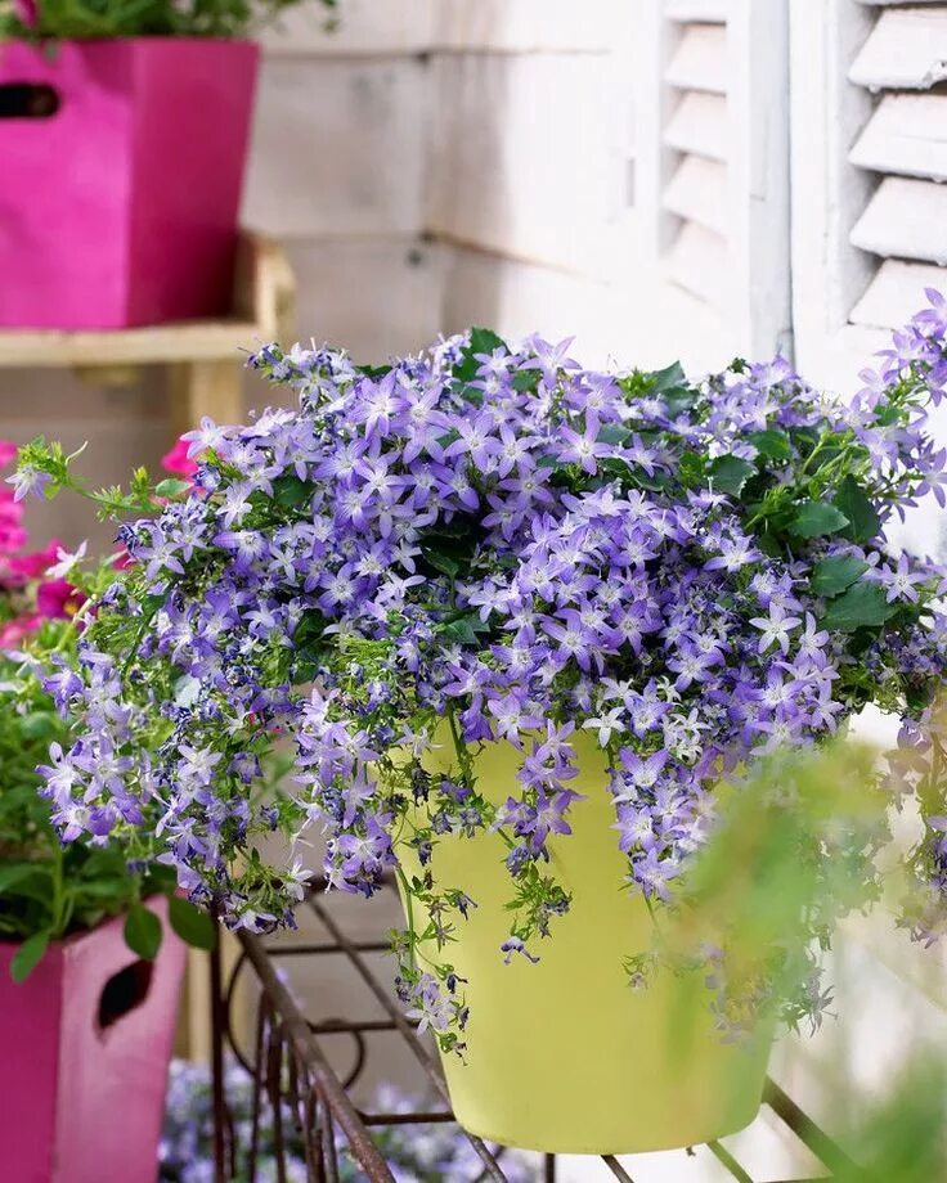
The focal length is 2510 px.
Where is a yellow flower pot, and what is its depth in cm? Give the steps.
Location: (580, 998)
Edge pixels: (449, 747), (654, 1148)
Span in pixels = √((654 − 449)² + (1148 − 747)²) = 450 px
Real span ≈ 16.1 cm
Depth = focal length × real span / span in pixels = 2510 × 16.1 / 450 = 89.8 cm
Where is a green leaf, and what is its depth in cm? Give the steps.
Location: (858, 608)
Edge pixels: (822, 620), (887, 601)
Span in pixels = √((887 − 822)² + (620 − 601)²) = 68 px
Real span ≈ 2.3 cm
Depth = focal length × real span / span in pixels = 2510 × 2.3 / 68 = 84.9 cm
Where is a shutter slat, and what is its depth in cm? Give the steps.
Location: (699, 262)
Edge pixels: (687, 223), (710, 302)
Span in pixels = √((710 − 687)² + (302 − 223)²) = 82 px
Real span ≈ 4.0 cm
Depth = focal length × real span / span in pixels = 2510 × 4.0 / 82 = 122.4 cm
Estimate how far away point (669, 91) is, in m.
1.238
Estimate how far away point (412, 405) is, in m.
0.864
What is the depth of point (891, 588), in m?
0.855
